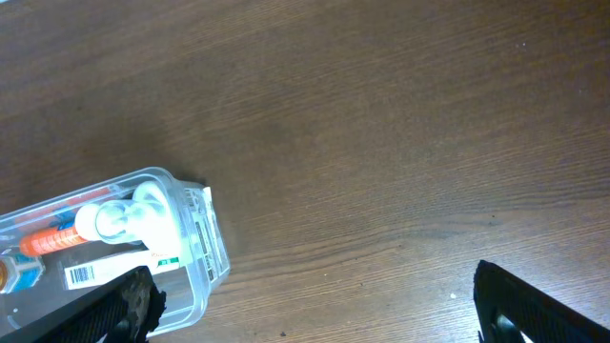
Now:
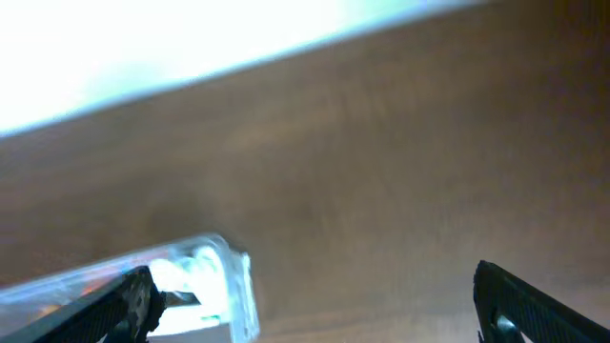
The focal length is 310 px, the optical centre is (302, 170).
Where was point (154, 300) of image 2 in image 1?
on the gripper
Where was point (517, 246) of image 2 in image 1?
[522, 159]
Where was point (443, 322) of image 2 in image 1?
[433, 247]
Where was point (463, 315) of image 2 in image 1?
[455, 239]
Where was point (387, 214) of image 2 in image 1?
[372, 130]
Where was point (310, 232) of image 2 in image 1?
[281, 155]
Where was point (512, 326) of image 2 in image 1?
on the gripper
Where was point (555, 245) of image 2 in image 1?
[566, 156]
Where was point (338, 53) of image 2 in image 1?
out of view
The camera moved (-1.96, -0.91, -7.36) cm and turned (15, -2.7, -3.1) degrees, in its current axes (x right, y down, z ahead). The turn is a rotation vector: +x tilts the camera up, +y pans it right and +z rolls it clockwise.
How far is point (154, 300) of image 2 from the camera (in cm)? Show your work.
In image 1: it moves with the camera, so can't triangulate
Depth by eye: about 8.9 cm
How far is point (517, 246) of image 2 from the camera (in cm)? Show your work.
In image 1: (522, 159)
Lens distortion: small
Without the rotation = (522, 159) rotated by (-15, 2.7, 3.1) degrees = (550, 256)
Disparity in x = 550 - 517 = 33 px
Pixels from centre = 550 - 302 = 248 px
Depth = (focal length * move right - pixels from centre * move ahead) / disparity = (310 * (-1.96) - 248 * (-7.36)) / 33 = (-607.6 - (-1825.28)) / 33 = 1217.68 / 33 = 36.9 cm
